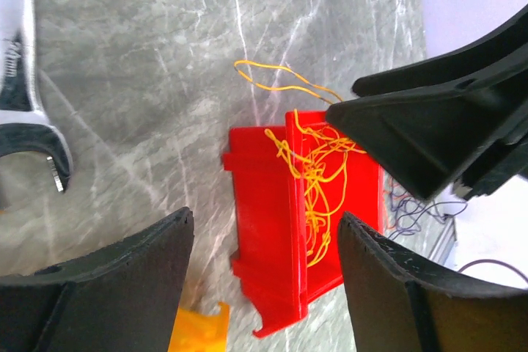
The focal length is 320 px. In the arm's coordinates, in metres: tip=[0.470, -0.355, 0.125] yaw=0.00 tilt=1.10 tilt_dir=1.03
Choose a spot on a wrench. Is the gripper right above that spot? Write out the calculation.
Wrench: at (12, 128)
Spot straight below the gripper: (164, 199)
Gap right in the picture ≈ -0.084 m
Gap up in the picture ≈ 0.040 m
Picture right, in the arm's axes = (cos(yaw), sin(yaw)) = (cos(0.00), sin(0.00)) = (1.000, 0.000)
Picture up, in the arm's axes = (-sin(yaw), cos(yaw)) = (0.000, 1.000)
Move = gap right · picture right + gap up · picture up = -0.084 · (1.000, 0.000) + 0.040 · (0.000, 1.000) = (-0.084, 0.040) m
New position = tip + move = (0.470, -0.355) + (-0.084, 0.040) = (0.386, -0.315) m
Distance to move = √((-0.084)² + 0.040²) = 0.093 m
Lined up (within 0.02 m)? 0.093 ≥ 0.02, so no
